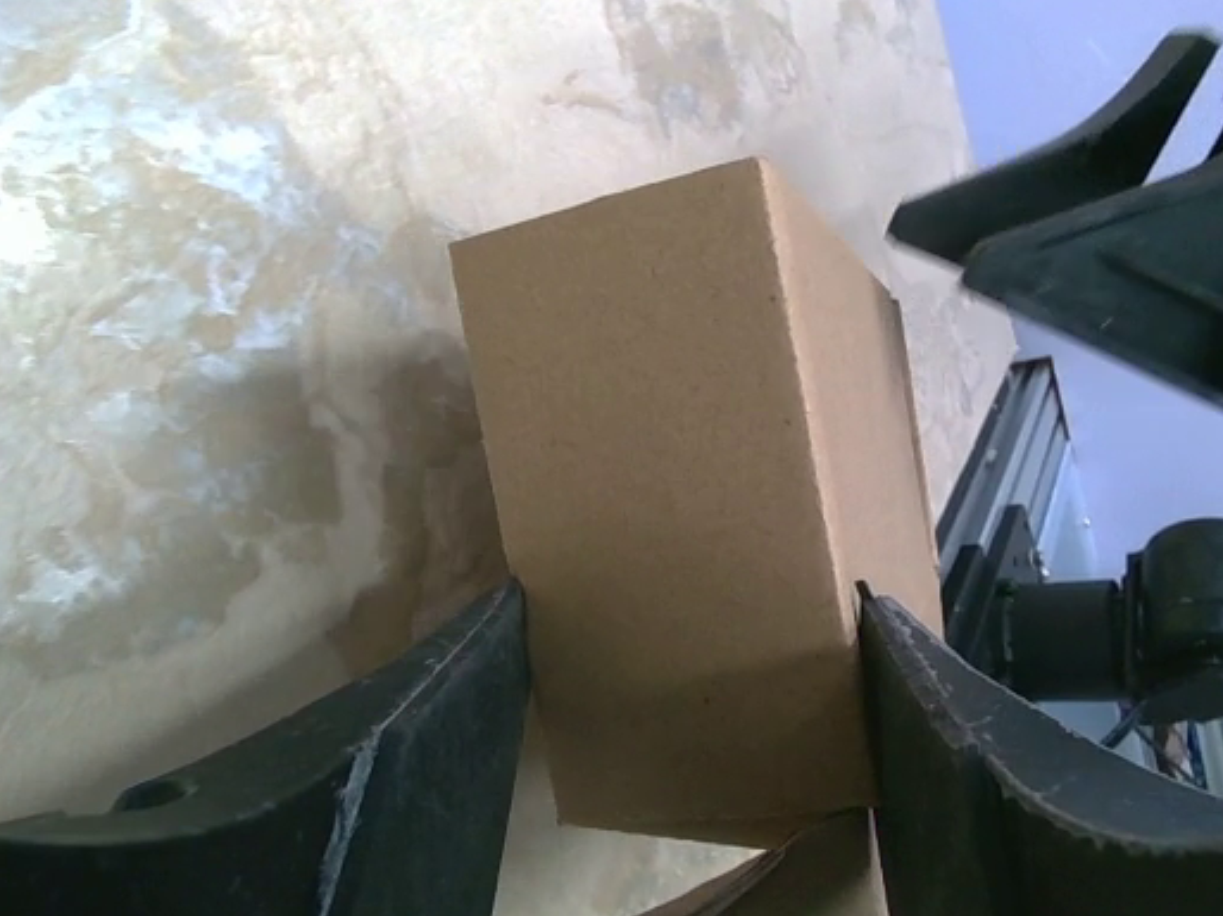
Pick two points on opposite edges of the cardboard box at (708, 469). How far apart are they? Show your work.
Physical span ~ 9.5 cm
Endpoints: (655, 185), (777, 840)
Apparent span = sqrt((777 - 655)**2 + (840 - 185)**2) = 666 px
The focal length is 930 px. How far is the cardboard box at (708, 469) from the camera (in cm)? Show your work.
Depth = focal length * physical span / apparent span = 930 * 9.5 / 666 = 13.3 cm
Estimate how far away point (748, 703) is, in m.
0.13
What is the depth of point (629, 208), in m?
0.13
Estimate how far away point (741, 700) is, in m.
0.13
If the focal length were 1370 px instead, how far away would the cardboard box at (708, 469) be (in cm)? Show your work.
Depth = focal length * physical span / apparent span = 1370 * 9.5 / 666 = 19.5 cm
